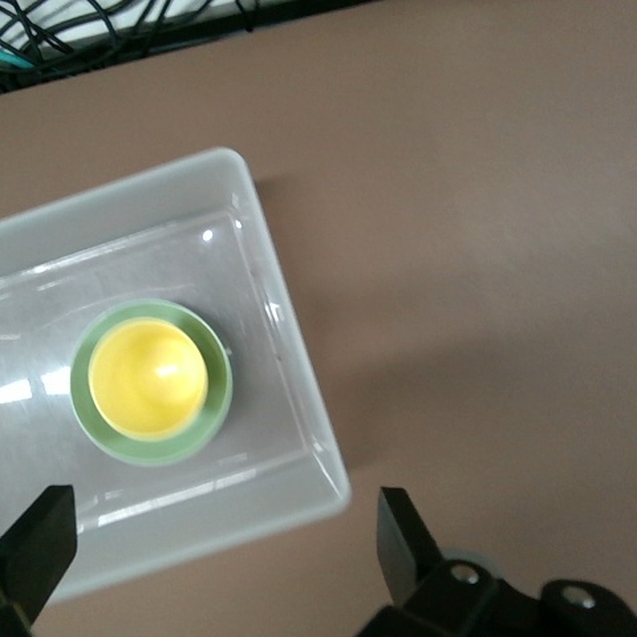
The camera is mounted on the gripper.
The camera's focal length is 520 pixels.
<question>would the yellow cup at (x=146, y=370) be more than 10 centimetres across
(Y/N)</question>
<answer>N</answer>
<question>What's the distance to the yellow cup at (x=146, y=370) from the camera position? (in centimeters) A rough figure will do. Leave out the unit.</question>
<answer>36</answer>
